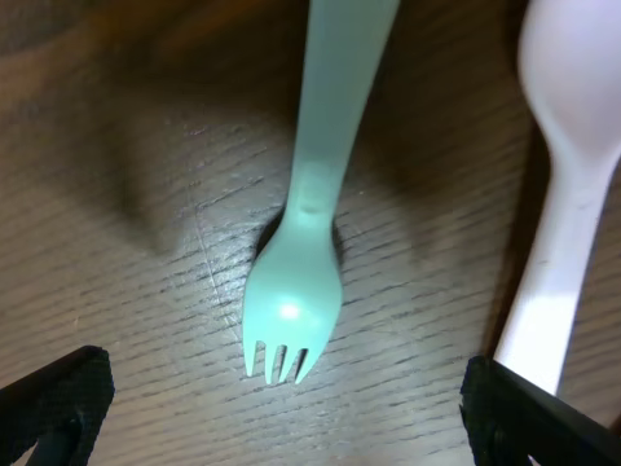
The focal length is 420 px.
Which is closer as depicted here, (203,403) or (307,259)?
(307,259)

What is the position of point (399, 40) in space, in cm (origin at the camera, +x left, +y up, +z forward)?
(-2.0, 4.3, 9.5)

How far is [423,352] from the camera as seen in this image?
0.132 meters

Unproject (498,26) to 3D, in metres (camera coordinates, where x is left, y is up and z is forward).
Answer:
(-0.041, 0.046, 0.095)

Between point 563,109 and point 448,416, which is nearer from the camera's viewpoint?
point 563,109

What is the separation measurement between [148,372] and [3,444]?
77 mm

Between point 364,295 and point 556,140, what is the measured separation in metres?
0.061

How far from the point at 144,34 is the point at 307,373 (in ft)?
0.331

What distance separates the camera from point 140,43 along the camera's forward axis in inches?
3.70

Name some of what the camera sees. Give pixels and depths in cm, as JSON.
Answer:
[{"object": "pale green plastic fork", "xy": [300, 260], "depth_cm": 10.7}, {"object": "white plastic utensil", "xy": [585, 155], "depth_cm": 10.1}]

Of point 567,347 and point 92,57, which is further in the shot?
point 567,347

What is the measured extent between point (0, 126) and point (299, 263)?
0.084m

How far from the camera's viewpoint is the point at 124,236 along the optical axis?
114 millimetres

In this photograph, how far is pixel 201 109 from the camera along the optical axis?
0.100 metres

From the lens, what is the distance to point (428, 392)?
138mm

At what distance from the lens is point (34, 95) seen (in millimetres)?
98

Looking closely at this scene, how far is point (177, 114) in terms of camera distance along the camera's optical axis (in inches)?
3.97

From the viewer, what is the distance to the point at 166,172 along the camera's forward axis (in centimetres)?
10.7
